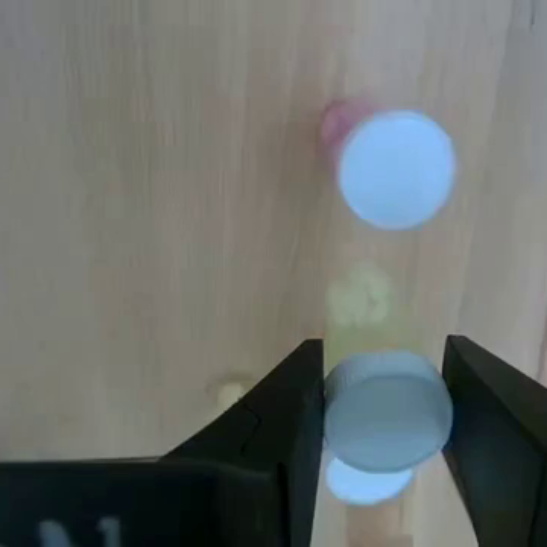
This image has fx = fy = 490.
The real width of the white cap located at 397,161 is roughly 2.6 centimetres.
